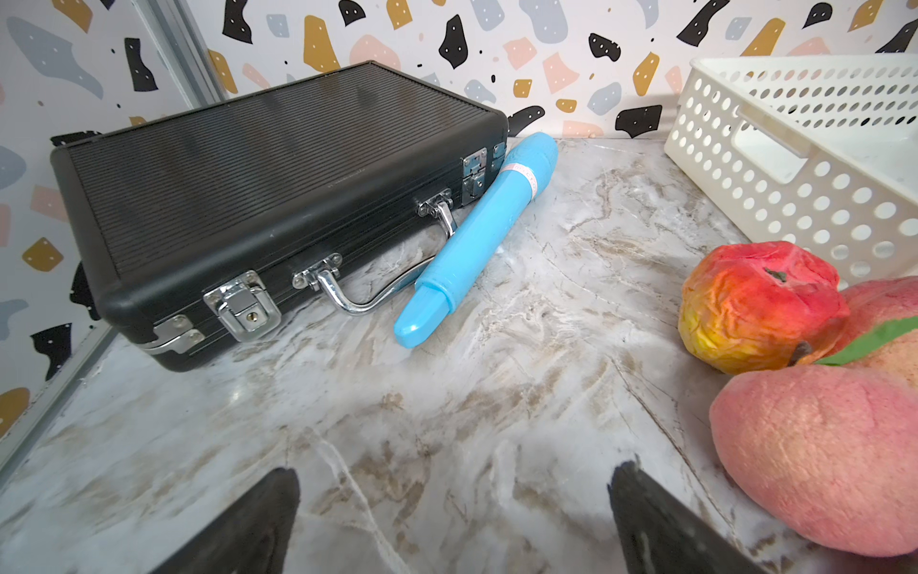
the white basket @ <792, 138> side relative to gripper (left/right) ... right
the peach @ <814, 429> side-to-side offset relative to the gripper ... right by 136 mm
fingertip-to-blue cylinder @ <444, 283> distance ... 123 mm
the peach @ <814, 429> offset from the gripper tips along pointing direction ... 25 mm
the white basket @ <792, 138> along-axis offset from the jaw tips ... 185 mm
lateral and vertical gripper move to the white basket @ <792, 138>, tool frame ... right by 234 mm, up by 80 mm
